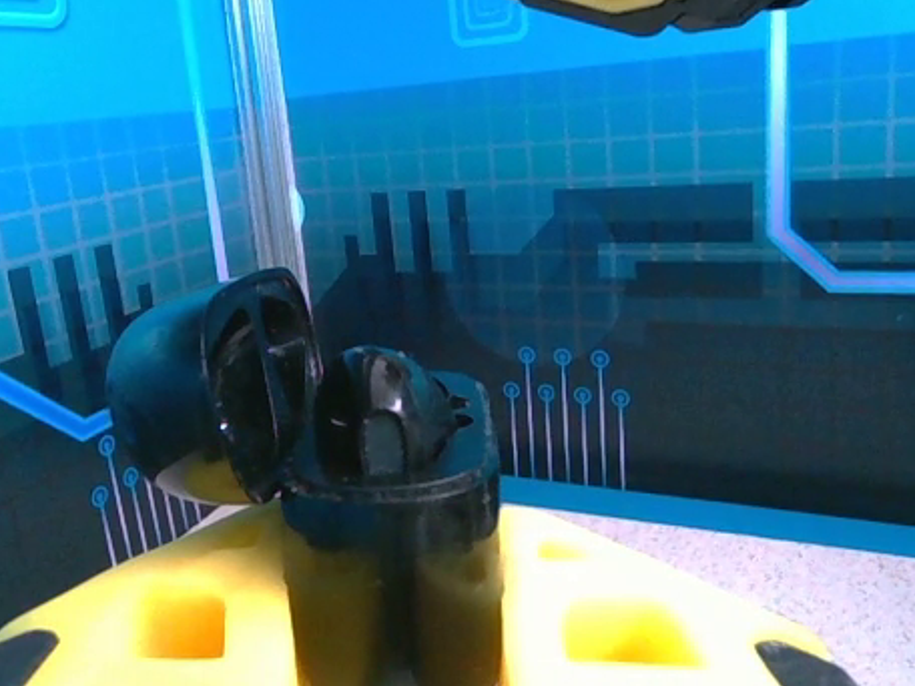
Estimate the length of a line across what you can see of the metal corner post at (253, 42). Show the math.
Actual size ≈ 5.0 cm
Opposite edges: (229, 46), (277, 40)
Size in the image = sqrt((277 - 229)^2 + (46 - 40)^2) = 48 px
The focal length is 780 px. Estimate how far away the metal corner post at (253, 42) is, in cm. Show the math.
Distance from the camera = focal length * actual size / size in the image = 780 * 5.0 / 48 = 81.2 cm
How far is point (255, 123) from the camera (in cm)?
82.9
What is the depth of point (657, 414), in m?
0.743
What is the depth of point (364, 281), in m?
0.851
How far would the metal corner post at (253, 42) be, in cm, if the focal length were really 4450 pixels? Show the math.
Distance from the camera = focal length * actual size / size in the image = 4450 * 5.0 / 48 = 463.5 cm
